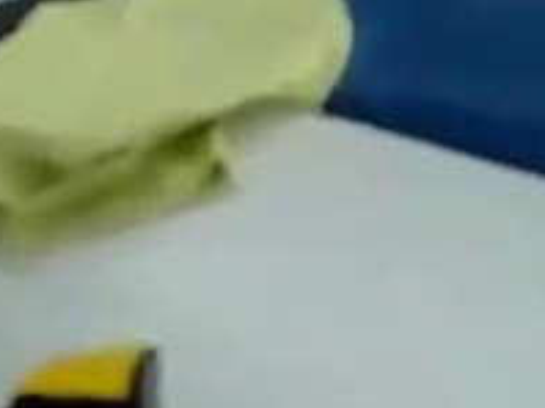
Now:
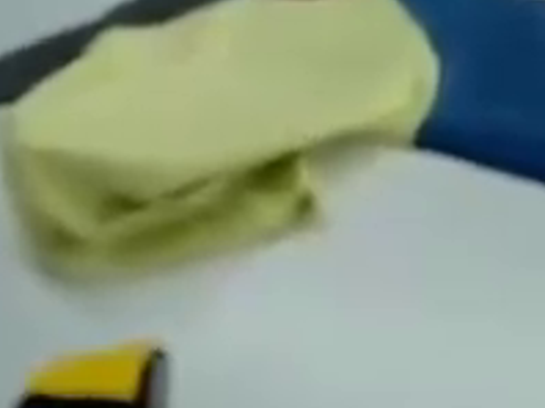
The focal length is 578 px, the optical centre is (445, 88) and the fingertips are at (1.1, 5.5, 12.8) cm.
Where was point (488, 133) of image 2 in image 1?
[400, 100]
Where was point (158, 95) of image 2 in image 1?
[84, 66]
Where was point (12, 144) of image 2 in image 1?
out of view
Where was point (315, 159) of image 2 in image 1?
[230, 127]
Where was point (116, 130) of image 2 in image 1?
[43, 103]
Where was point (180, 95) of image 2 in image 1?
[104, 66]
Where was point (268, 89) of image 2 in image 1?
[190, 59]
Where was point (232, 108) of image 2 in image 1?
[155, 79]
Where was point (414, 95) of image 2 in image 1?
[326, 62]
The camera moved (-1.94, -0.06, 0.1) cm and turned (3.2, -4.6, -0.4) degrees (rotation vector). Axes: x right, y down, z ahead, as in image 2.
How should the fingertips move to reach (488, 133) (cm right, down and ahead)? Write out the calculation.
Same point in image 1: (400, 100)
Lens distortion: small
With the camera's turn undone = (400, 100) rotated by (-3.2, 4.6, 0.4) degrees = (446, 132)
Disparity in x = 446 − 488 = -42 px
Pixels from centre = 446 − 445 = 1 px
Depth = (focal length × move right − pixels from centre × move ahead) ÷ disparity = (578 × (-1.94) − 1 × 0.1) ÷ (-42) = (-1121.32 − 0.1) ÷ (-42) = -1121.42 ÷ (-42) = 26.7 cm
Right of the camera = (x − centre x) × depth ÷ focal length = (488 − 445) × 26.7 ÷ 578 = 2.0 cm
Down from the camera = (y − centre y) × depth ÷ focal length = (133 − 88) × 26.7 ÷ 578 = 2.1 cm
From the fingertips = (right, down, depth) − fingertips = (2.0, 2.1, 26.7) − (1.1, 5.5, 12.8) = (0.9, -3.4, 13.9) cm
Would the fingertips close on that exact spot? no
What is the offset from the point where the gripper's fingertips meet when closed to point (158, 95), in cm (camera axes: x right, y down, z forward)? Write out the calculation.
Same point in image 1: (84, 66)
Lens distortion: too large to triangulate
Depth by eye ≈ 28.7 cm
Right of the camera ≈ -15.6 cm
Down from the camera ≈ 0.3 cm
From the fingertips = (right, down, depth) − fingertips = (-15.6, 0.3, 28.7) − (1.1, 5.5, 12.8) = (-16.7, -5.2, 15.9) cm
Would the fingertips close on that exact spot? no
